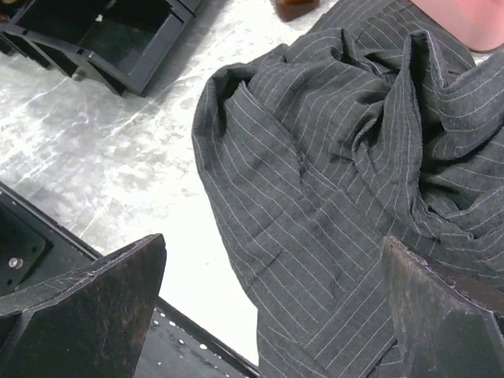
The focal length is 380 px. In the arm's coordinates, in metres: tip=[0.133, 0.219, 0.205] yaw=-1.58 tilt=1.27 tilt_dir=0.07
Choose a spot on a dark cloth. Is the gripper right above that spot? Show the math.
Dark cloth: pixel (373, 162)
Spot straight below the gripper: (331, 298)
Gap right in the image ~ 0.042 m
Gap up in the image ~ 0.106 m
Image right, in the arm's axes = (cos(yaw), sin(yaw)) = (cos(-1.58), sin(-1.58)) = (-0.009, -1.000)
Image up, in the arm's axes = (-sin(yaw), cos(yaw)) = (1.000, -0.009)
Move = gap right * image right + gap up * image up = 0.042 * (-0.009, -1.000) + 0.106 * (1.000, -0.009) = (0.106, -0.043) m
Target = tip + move = (0.133, 0.219) + (0.106, -0.043) = (0.239, 0.176) m
Distance to move = sqrt(0.106**2 + (-0.043)**2) = 0.114 m
Lined up (within 0.02 m)? 0.114 >= 0.02, so no
